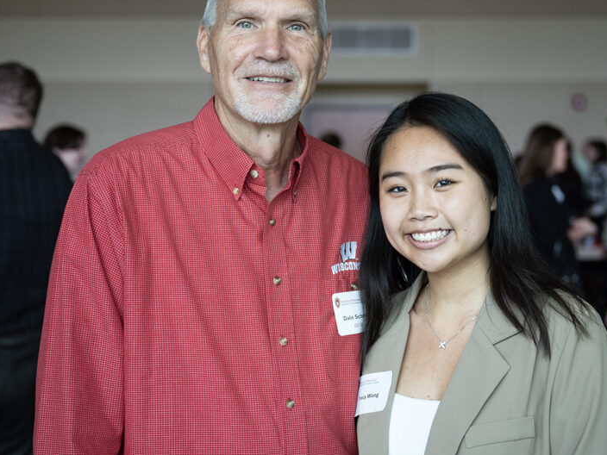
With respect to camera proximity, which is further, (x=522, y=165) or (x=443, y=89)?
(x=443, y=89)

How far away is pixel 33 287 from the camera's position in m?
2.72

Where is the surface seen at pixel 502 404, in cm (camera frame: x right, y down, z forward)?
(40, 36, 147)

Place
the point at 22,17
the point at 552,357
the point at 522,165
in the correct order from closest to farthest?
the point at 552,357
the point at 522,165
the point at 22,17

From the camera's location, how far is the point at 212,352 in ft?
5.05

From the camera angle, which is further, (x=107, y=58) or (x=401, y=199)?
(x=107, y=58)

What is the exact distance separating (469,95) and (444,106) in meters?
7.37

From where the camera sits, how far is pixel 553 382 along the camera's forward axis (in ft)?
4.71

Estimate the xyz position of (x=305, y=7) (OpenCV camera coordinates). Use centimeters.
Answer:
(1, -52, 171)

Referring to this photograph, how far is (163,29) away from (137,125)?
1.18 metres

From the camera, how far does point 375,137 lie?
1.82 meters

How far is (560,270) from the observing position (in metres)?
3.82

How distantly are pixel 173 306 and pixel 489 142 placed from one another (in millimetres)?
781

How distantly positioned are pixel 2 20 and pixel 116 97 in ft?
5.30

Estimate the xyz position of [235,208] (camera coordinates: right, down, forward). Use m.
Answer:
(-0.16, -0.04, 1.66)

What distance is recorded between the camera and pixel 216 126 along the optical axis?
172 centimetres

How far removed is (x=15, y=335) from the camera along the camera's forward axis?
2671 mm

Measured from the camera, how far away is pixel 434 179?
160 centimetres

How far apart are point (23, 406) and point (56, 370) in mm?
1428

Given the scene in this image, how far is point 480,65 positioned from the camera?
28.4 ft

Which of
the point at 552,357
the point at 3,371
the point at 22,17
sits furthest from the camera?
the point at 22,17

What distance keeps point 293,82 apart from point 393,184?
337 mm

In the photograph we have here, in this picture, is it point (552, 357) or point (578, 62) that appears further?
point (578, 62)
